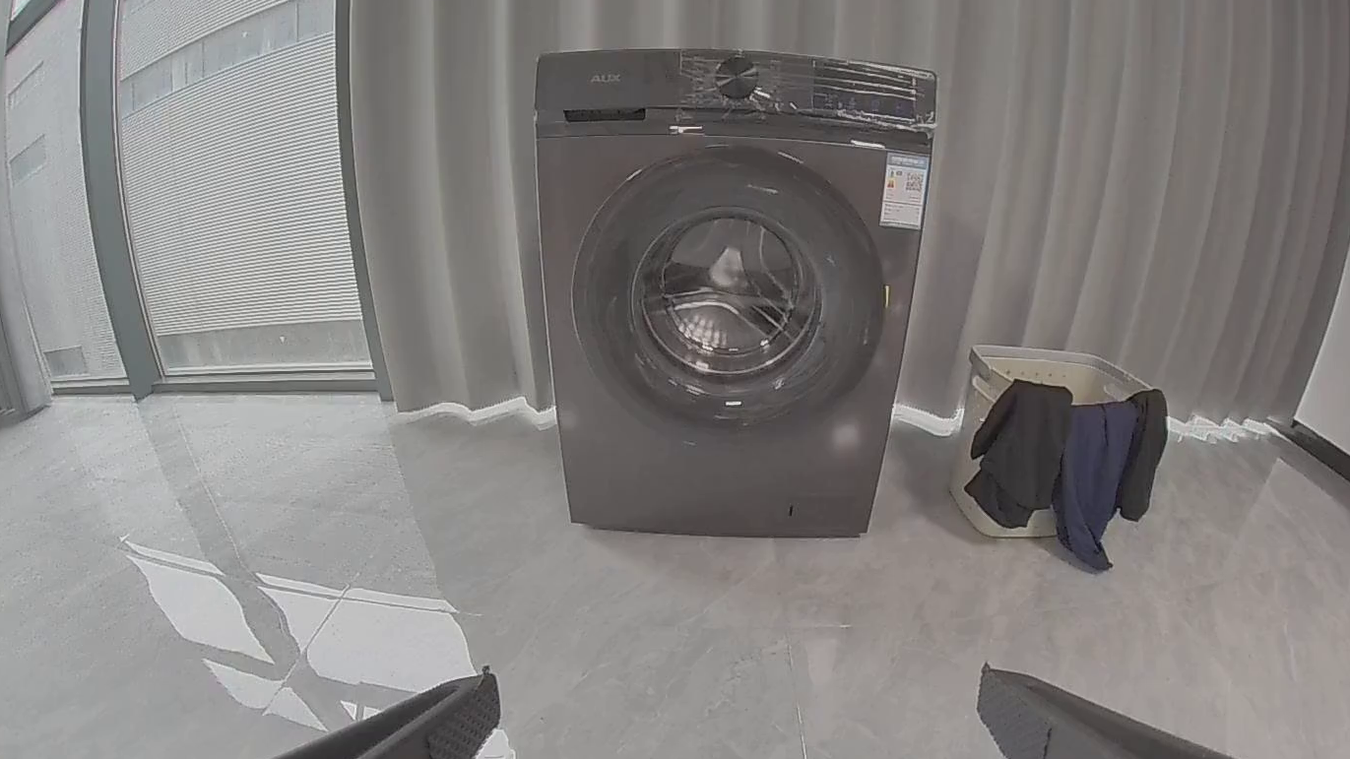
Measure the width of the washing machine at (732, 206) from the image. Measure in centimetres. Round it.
~59 centimetres
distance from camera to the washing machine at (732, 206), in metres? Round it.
~0.73 metres
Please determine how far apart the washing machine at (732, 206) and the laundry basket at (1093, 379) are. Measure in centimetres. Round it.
~96 centimetres
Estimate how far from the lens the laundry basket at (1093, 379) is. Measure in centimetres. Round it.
~107 centimetres
